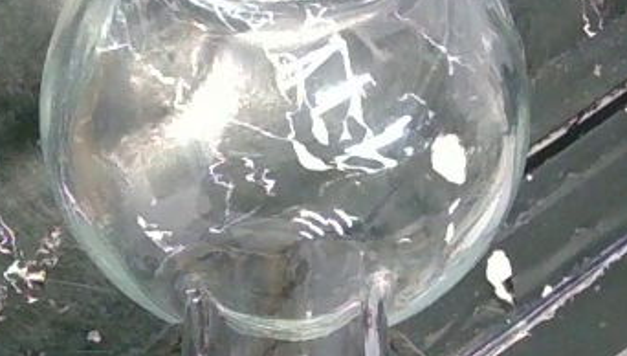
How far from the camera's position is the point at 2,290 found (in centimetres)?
27.4

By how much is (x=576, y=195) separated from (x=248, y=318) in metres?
0.277

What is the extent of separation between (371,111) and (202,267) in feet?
0.115

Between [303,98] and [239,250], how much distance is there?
0.082ft

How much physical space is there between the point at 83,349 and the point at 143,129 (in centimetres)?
19.4

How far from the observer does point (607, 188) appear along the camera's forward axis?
36.3 cm

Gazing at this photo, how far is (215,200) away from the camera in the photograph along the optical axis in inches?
4.72

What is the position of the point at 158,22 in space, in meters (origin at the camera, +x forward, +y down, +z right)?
(0.124, -0.024, -0.024)

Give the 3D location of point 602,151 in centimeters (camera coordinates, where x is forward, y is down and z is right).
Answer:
(35.7, -1.1, 12.8)

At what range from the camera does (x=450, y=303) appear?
0.350m

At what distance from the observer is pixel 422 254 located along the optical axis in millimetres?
132

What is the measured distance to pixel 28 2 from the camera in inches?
9.90

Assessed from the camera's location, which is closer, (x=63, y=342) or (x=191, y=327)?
(x=191, y=327)

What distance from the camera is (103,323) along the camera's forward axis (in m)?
0.291

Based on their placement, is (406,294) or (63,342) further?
(63,342)

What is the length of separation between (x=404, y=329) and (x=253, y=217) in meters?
0.237

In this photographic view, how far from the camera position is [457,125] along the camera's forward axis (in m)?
0.129

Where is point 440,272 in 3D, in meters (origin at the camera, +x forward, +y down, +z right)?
(0.138, 0.017, 0.022)

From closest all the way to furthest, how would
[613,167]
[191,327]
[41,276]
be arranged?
[191,327] < [41,276] < [613,167]

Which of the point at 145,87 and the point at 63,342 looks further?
the point at 63,342

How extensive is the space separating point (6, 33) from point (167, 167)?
0.514 ft

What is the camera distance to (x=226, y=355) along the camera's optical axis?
4.35 inches

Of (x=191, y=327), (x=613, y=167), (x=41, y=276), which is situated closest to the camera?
(x=191, y=327)
